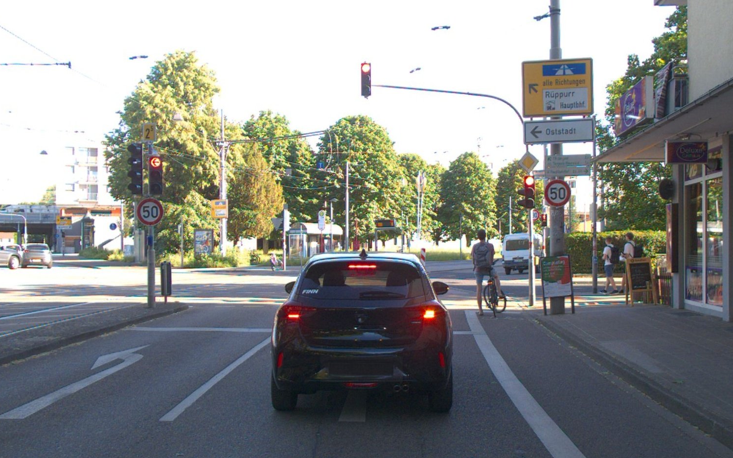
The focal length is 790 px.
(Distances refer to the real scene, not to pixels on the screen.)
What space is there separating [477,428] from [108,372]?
483cm

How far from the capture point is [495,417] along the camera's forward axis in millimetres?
7131

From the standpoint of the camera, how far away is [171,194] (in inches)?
2452

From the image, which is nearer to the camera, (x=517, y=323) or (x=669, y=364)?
(x=669, y=364)

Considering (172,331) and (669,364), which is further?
(172,331)

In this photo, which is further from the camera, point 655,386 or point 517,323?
point 517,323

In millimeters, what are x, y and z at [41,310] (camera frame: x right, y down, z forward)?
(-7525, 1801, 18506)

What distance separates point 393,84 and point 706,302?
964cm

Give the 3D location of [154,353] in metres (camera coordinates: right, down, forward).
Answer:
(-3.00, 1.67, 11.25)

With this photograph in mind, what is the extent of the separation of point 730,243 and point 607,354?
4779 mm

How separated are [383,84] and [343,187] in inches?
2179

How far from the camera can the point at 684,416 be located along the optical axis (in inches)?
283

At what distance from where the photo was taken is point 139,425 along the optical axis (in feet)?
21.9

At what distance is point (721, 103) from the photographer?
10843 millimetres

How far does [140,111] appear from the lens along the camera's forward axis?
5766cm

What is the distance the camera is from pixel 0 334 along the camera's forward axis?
13633mm

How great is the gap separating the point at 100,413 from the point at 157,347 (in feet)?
15.5

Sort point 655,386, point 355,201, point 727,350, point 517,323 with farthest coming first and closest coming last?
point 355,201 > point 517,323 > point 727,350 > point 655,386

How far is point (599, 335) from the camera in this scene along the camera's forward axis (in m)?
12.4

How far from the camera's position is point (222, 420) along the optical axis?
6.95 m

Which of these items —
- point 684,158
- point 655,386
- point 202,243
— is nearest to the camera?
point 655,386

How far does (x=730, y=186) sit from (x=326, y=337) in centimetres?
959

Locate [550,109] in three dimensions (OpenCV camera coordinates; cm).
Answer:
(409, -251, 1747)
